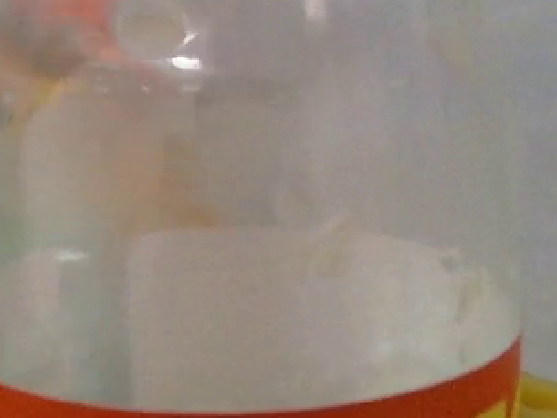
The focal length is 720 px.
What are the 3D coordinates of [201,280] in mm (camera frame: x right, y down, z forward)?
(-6, 6, 60)

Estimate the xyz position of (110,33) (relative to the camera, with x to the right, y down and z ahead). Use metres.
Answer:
(-0.016, -0.017, 0.066)

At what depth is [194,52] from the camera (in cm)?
6.4

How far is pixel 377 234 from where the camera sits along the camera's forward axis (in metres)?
0.07

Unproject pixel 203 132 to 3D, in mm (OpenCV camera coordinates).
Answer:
(-7, -7, 62)

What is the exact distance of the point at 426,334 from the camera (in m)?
0.06

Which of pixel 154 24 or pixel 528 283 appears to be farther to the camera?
pixel 528 283

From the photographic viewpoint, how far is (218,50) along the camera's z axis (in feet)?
0.21

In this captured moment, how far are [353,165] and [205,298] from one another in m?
0.02

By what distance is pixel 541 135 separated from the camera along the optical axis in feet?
0.69

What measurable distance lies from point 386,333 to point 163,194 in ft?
0.07

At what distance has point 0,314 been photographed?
0.208ft

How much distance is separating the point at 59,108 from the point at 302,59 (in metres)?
0.02

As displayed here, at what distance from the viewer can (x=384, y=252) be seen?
6.5 centimetres

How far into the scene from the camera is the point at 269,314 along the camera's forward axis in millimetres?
60

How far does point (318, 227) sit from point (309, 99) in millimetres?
12

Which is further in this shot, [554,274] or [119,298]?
[554,274]

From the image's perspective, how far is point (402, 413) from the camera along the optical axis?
5.9cm

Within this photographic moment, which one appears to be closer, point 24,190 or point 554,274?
point 24,190
